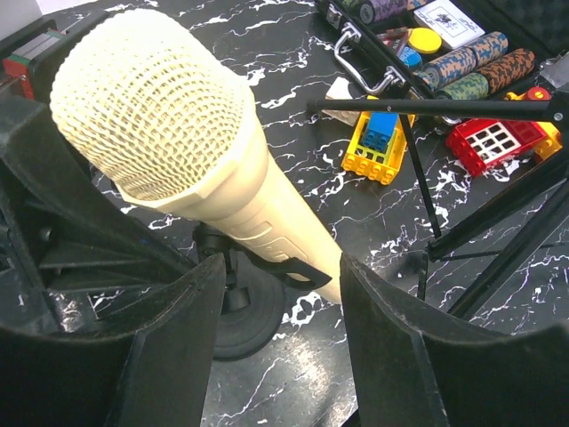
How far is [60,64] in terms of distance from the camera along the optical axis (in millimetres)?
135

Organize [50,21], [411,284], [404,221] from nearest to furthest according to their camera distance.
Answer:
[50,21]
[411,284]
[404,221]

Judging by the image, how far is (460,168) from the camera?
452mm

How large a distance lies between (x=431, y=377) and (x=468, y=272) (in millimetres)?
383

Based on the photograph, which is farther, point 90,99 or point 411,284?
point 411,284

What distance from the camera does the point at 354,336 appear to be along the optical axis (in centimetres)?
12.0

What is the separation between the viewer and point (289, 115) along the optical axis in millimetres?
460

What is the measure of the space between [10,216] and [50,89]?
5.0 centimetres

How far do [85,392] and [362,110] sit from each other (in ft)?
1.188

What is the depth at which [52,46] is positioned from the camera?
0.133m

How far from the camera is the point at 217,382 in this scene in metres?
0.321

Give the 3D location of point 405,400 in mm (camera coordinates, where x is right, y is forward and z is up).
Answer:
(24, 70, -37)

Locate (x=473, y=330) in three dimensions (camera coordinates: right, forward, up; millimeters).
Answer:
(38, 70, -23)

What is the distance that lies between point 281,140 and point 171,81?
36.3 centimetres

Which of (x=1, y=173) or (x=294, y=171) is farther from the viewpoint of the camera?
(x=294, y=171)

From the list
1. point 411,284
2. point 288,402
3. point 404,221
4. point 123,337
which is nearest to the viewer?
point 123,337

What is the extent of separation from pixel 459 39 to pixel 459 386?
59.5cm

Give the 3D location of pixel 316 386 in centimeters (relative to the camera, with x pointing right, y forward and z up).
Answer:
(3.0, 32.8, -16.0)

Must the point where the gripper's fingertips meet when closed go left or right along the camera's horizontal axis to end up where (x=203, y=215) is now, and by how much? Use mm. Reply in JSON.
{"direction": "left", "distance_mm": 25}

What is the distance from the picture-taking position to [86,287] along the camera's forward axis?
0.571 ft

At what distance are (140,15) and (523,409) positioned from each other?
108mm

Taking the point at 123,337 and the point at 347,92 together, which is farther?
the point at 347,92

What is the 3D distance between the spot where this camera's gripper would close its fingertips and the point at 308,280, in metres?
0.043

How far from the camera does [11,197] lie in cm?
12.2

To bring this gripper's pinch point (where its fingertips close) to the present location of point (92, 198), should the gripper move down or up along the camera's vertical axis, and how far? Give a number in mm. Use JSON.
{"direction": "up", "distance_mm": 27}

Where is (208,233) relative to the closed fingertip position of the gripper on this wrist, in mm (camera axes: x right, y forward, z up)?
(-38, 30, 11)

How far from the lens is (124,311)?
0.087m
